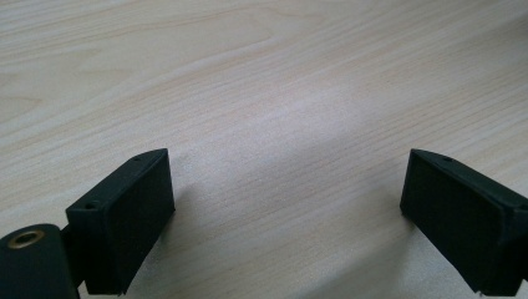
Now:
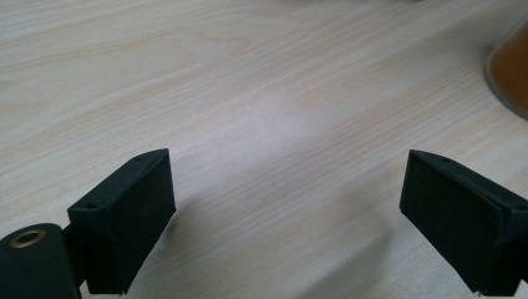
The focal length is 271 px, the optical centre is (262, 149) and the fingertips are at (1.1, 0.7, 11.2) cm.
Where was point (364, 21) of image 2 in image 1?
[444, 2]
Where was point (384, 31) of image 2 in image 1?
[466, 11]
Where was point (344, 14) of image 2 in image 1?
out of view
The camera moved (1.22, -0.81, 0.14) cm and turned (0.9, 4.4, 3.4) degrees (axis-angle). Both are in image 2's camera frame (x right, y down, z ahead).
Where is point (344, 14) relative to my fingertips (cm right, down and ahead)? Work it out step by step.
In image 1: out of view, so can't triangulate
Estimated depth ~ 13.7 cm
Right of the camera = (x - centre x) * depth / focal length = (344 - 262) * 13.7 / 271 = 4.1 cm
Down from the camera = (y - centre y) * depth / focal length = (14 - 149) * 13.7 / 271 = -6.8 cm
From the fingertips = (right, down, depth) - fingertips = (4.1, -6.8, 13.7) - (1.1, 0.7, 11.2) = (3.0, -7.5, 2.5) cm
Would closing now pinch that exact spot? no
